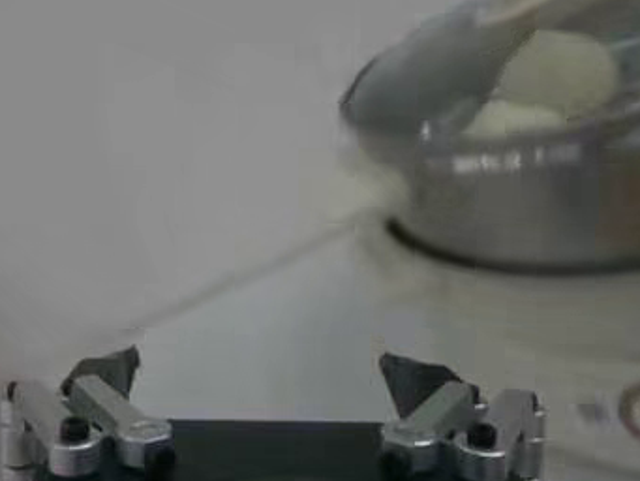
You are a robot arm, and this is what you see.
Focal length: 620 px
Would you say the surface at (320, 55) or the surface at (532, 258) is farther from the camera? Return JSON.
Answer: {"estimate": "surface at (320, 55)"}
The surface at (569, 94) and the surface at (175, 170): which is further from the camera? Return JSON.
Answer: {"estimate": "surface at (175, 170)"}
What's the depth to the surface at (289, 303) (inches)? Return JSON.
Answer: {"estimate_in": 25.3}
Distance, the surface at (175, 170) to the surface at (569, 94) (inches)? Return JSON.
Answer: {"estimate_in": 15.9}
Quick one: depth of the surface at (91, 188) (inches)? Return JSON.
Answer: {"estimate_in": 25.4}
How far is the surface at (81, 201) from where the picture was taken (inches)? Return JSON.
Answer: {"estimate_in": 25.6}
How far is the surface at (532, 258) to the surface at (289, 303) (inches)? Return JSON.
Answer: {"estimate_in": 14.8}
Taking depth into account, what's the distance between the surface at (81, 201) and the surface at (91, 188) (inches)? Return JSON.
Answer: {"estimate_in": 0.7}
